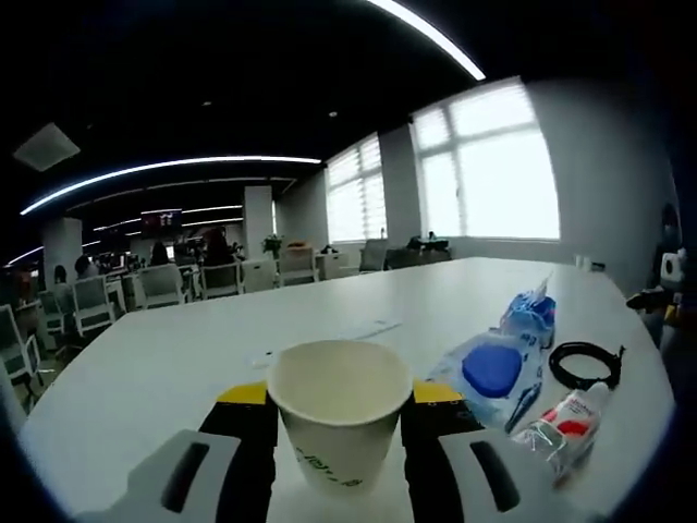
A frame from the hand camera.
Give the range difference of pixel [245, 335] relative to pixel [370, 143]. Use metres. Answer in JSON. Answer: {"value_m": -2.88}
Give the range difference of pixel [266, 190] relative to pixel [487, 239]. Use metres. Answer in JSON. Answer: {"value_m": 2.93}
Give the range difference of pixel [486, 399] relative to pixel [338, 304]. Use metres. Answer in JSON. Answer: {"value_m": -0.46}
